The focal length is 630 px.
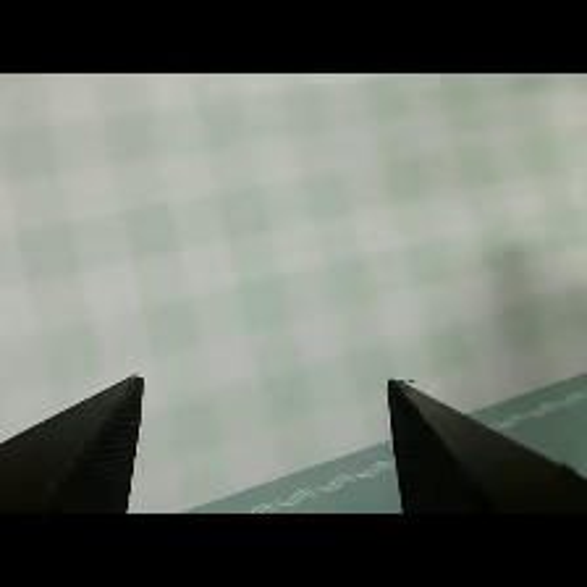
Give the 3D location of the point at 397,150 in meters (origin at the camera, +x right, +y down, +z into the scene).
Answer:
(0.114, -0.142, 0.582)

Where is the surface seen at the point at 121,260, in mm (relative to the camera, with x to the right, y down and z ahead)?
(-120, -34, 498)

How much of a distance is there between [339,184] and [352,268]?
7.7 centimetres

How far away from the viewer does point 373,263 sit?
21.93 inches

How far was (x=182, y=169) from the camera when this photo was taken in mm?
524

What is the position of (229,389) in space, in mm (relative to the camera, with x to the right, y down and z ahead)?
(-35, 68, 504)

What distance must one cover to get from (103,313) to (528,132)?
0.446 meters

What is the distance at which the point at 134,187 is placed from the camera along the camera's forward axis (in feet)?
1.676

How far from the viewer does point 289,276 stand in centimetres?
53.4

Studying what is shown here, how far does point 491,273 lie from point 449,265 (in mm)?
44

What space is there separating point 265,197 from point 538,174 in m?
0.282

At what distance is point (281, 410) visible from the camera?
1.681ft

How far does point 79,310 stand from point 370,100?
12.71 inches

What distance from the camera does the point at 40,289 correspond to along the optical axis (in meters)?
0.477

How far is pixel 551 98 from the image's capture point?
2.101 feet

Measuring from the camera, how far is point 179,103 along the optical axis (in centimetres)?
53.3

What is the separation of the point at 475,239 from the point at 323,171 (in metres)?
0.159

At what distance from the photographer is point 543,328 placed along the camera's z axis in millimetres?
592
